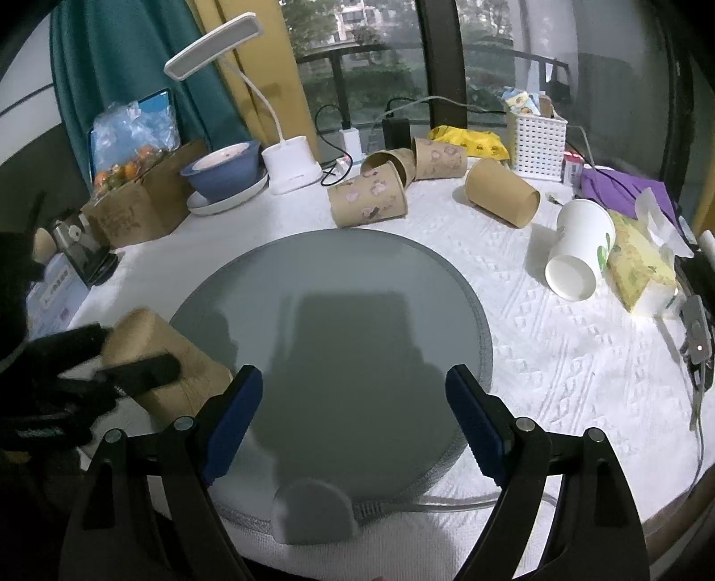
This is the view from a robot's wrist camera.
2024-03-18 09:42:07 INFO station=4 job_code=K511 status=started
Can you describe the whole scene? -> A table with a white textured cover stands beside large windows, with teal and yellow curtains at the left. Paper cups lie on their sides around a round grey mat, and a lamp, a blue bowl, a white basket and some cables sit further back. Dark gripper fingers reach in from the bottom edge.
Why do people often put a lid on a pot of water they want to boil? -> A lid traps heat, so the water boils faster.
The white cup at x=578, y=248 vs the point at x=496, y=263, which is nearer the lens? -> The white cup at x=578, y=248.
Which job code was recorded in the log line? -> The job code recorded was K511.
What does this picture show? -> It shows a gripper's view of a table by a window, with a round mat in the middle and various household items around it.
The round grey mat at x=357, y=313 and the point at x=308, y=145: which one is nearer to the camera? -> The round grey mat at x=357, y=313.
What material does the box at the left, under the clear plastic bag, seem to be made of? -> It seems to be made of cardboard.
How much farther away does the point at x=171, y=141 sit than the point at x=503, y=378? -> 25.5 centimetres.
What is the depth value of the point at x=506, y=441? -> 6.4 centimetres.
